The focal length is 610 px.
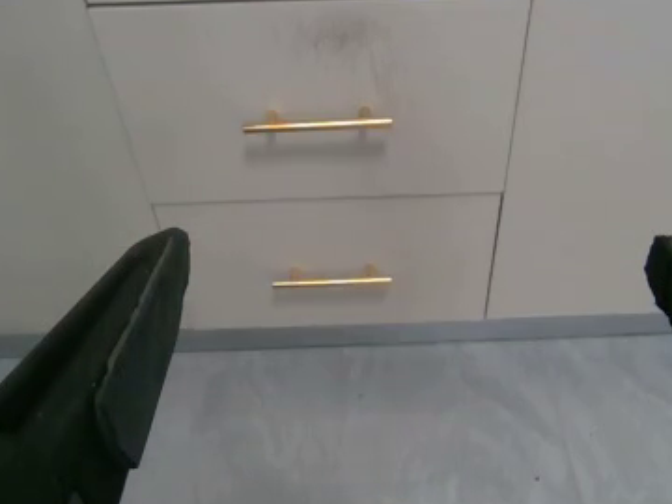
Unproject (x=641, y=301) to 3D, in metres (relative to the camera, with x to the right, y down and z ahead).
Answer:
(0.427, 0.069, 0.821)

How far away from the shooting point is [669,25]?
1.856ft

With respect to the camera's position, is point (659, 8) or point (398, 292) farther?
point (398, 292)

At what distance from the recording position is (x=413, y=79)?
0.61 m

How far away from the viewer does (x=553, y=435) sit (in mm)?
813

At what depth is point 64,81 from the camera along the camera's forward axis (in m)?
0.63

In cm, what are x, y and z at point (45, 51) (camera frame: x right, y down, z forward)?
(-27.8, -19.3, 60.7)

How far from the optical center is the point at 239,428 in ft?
2.85

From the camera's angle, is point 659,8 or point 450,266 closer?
point 659,8

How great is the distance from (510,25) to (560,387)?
20.94 inches

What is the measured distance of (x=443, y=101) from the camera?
2.050 ft

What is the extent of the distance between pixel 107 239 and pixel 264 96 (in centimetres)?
28.9

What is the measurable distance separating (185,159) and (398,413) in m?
0.45

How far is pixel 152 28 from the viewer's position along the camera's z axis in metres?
0.59

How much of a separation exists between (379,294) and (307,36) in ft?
1.17

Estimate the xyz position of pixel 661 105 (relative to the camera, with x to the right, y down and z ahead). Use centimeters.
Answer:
(34.5, -15.6, 62.2)

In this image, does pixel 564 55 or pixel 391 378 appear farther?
pixel 391 378

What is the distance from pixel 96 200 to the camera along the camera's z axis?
728mm

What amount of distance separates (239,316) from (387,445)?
26.9 centimetres

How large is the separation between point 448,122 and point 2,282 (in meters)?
0.62

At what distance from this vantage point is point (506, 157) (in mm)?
668
